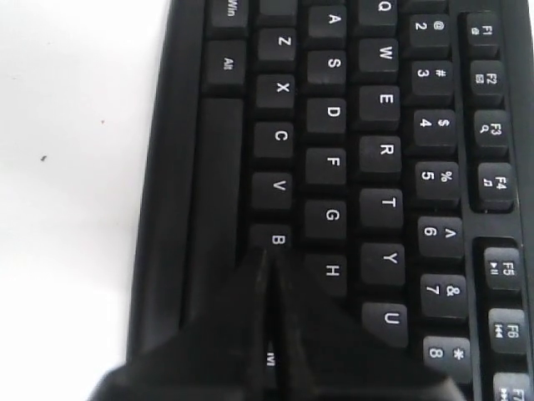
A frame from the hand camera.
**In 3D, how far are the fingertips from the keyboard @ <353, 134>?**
About 6.8 centimetres.

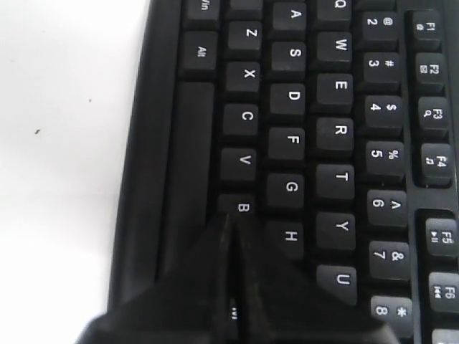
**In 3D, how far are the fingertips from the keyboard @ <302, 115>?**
About 6.4 centimetres.

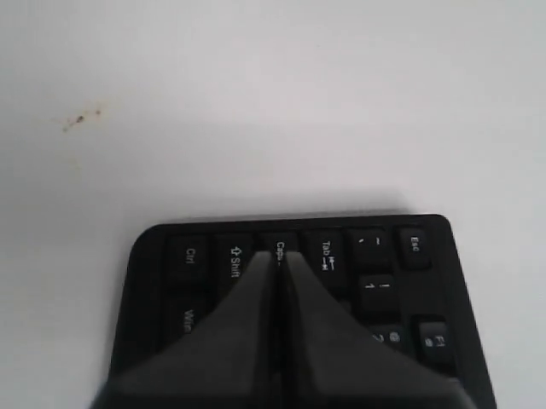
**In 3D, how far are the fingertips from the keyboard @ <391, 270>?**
About 7.2 centimetres.

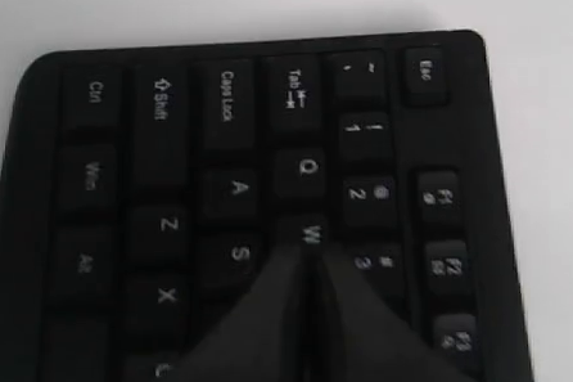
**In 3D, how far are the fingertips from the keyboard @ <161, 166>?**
About 7.1 centimetres.

